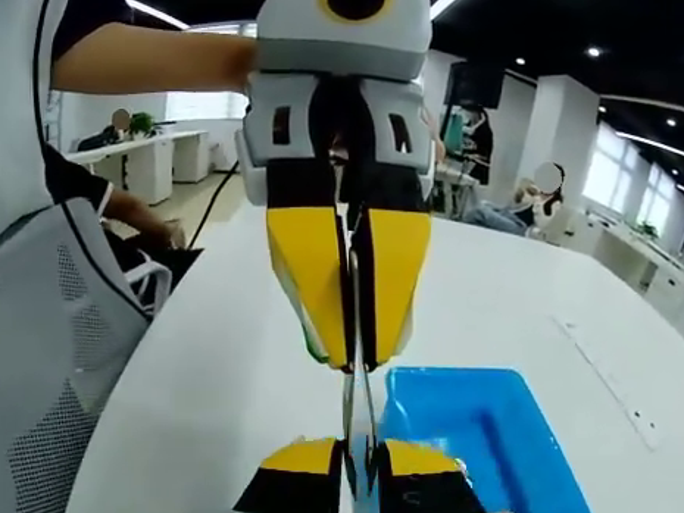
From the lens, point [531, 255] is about 728 mm away.
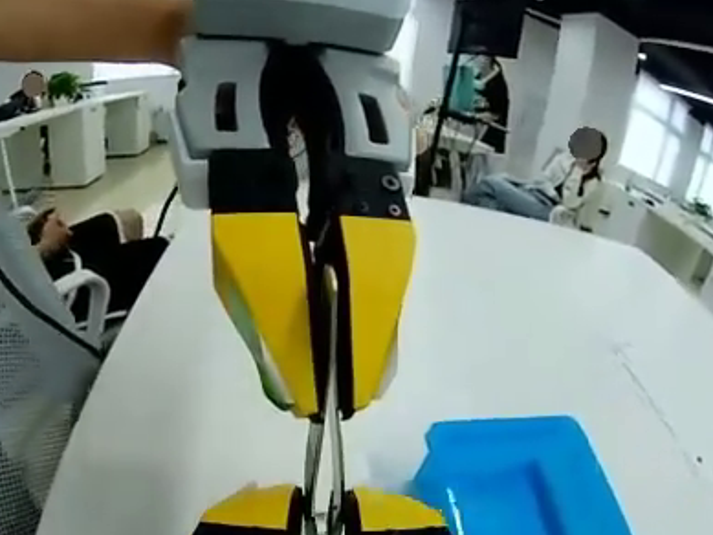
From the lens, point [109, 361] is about 266 mm away.
